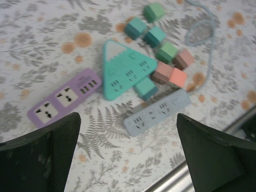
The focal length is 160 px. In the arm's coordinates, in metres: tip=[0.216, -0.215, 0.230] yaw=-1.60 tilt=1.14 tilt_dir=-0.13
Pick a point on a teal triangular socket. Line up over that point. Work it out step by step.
Teal triangular socket: pixel (122, 69)
Where the gripper would land: (107, 128)
Gap right in the image: about 0.024 m
Gap up in the image: about 0.129 m
Image right, in the arm's axes = (cos(yaw), sin(yaw)) = (cos(-1.60), sin(-1.60)) = (-0.029, -1.000)
Image up, in the arm's axes = (-sin(yaw), cos(yaw)) = (1.000, -0.029)
Move = gap right * image right + gap up * image up = 0.024 * (-0.029, -1.000) + 0.129 * (1.000, -0.029) = (0.128, -0.028) m
Goal = tip + move = (0.216, -0.215) + (0.128, -0.028) = (0.344, -0.243) m
Length of the move = sqrt(0.128^2 + (-0.028)^2) = 0.131 m
Lined up to begin with (within 0.02 m)? 0.131 >= 0.02, so no
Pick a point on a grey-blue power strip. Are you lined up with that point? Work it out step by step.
Grey-blue power strip: pixel (158, 112)
Where the gripper would land: (107, 128)
Gap right in the image: about 0.112 m
Gap up in the image: about 0.038 m
Image right, in the arm's axes = (cos(yaw), sin(yaw)) = (cos(-1.60), sin(-1.60)) = (-0.029, -1.000)
Image up, in the arm's axes = (-sin(yaw), cos(yaw)) = (1.000, -0.029)
Move = gap right * image right + gap up * image up = 0.112 * (-0.029, -1.000) + 0.038 * (1.000, -0.029) = (0.035, -0.113) m
Goal = tip + move = (0.216, -0.215) + (0.035, -0.113) = (0.251, -0.328) m
Length of the move = sqrt(0.035^2 + (-0.113)^2) = 0.118 m
Lined up (within 0.02 m)? 0.118 >= 0.02, so no
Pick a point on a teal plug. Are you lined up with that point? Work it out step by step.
Teal plug: pixel (146, 89)
Where the gripper would land: (107, 128)
Gap right in the image: about 0.083 m
Gap up in the image: about 0.091 m
Image right, in the arm's axes = (cos(yaw), sin(yaw)) = (cos(-1.60), sin(-1.60)) = (-0.029, -1.000)
Image up, in the arm's axes = (-sin(yaw), cos(yaw)) = (1.000, -0.029)
Move = gap right * image right + gap up * image up = 0.083 * (-0.029, -1.000) + 0.091 * (1.000, -0.029) = (0.089, -0.086) m
Goal = tip + move = (0.216, -0.215) + (0.089, -0.086) = (0.305, -0.301) m
Length of the move = sqrt(0.089^2 + (-0.086)^2) = 0.124 m
Lined up (within 0.02 m)? 0.124 >= 0.02, so no
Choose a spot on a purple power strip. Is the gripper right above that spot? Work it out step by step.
Purple power strip: pixel (63, 98)
Where the gripper would land: (107, 128)
Gap right in the image: about -0.096 m
Gap up in the image: about 0.058 m
Image right, in the arm's axes = (cos(yaw), sin(yaw)) = (cos(-1.60), sin(-1.60)) = (-0.029, -1.000)
Image up, in the arm's axes = (-sin(yaw), cos(yaw)) = (1.000, -0.029)
Move = gap right * image right + gap up * image up = -0.096 * (-0.029, -1.000) + 0.058 * (1.000, -0.029) = (0.061, 0.094) m
Goal = tip + move = (0.216, -0.215) + (0.061, 0.094) = (0.277, -0.121) m
Length of the move = sqrt(0.061^2 + 0.094^2) = 0.112 m
Lined up (within 0.02 m)? 0.112 >= 0.02, so no
